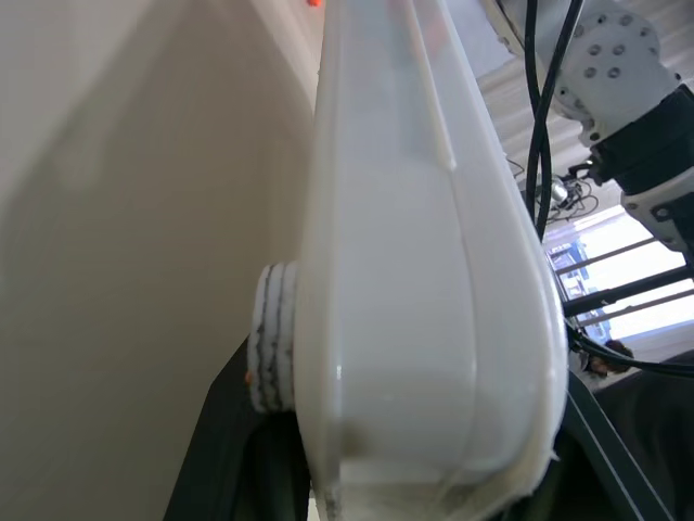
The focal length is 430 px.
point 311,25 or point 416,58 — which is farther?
point 311,25

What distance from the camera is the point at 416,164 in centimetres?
6.8

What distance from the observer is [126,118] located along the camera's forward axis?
12.2 centimetres

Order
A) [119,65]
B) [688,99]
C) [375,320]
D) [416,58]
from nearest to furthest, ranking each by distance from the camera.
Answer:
[375,320] → [416,58] → [119,65] → [688,99]

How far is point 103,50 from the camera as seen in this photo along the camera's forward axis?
0.123 metres

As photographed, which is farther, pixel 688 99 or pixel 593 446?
pixel 688 99

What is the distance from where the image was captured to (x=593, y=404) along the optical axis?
6.8cm

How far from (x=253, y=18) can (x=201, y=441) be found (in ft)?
0.729

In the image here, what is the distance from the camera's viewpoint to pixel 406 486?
6.1cm

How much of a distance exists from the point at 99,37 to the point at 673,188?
0.916 ft

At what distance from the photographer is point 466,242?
0.061 meters

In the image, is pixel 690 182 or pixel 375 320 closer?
pixel 375 320

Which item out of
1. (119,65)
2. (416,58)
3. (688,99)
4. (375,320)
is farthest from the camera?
(688,99)

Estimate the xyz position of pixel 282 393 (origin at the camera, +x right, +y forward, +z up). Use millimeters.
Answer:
(-9, 63, -19)

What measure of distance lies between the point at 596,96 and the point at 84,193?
0.255m

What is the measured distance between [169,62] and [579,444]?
0.526 ft

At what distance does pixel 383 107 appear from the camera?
0.254 ft

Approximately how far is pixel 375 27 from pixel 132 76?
8.0 cm

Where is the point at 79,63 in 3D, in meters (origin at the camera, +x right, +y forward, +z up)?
(-0.073, 0.115, 0.054)

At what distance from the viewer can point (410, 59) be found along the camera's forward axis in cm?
8.8

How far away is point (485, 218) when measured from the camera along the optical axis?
0.063 metres

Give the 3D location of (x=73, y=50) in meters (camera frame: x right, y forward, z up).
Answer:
(-0.074, 0.114, 0.057)
